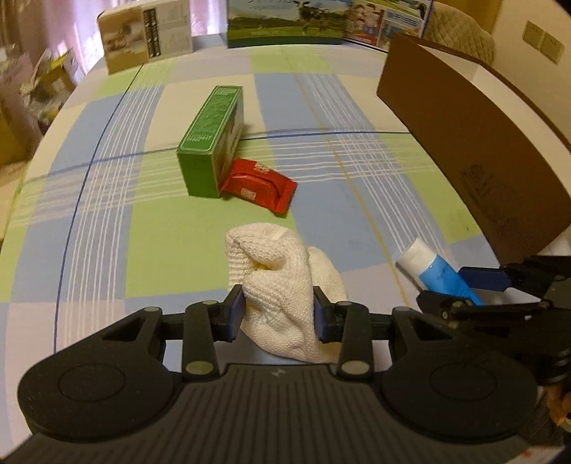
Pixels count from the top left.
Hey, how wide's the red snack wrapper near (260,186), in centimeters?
Maybe 3.3 cm.

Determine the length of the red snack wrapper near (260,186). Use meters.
Approximately 0.058 m.

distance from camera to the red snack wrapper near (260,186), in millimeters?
Around 219 mm.

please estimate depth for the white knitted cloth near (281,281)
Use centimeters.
13.2 cm, roughly.

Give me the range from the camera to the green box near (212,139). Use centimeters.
Approximately 19.7 cm.

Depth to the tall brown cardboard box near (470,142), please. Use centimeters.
Estimated at 22.4 cm.

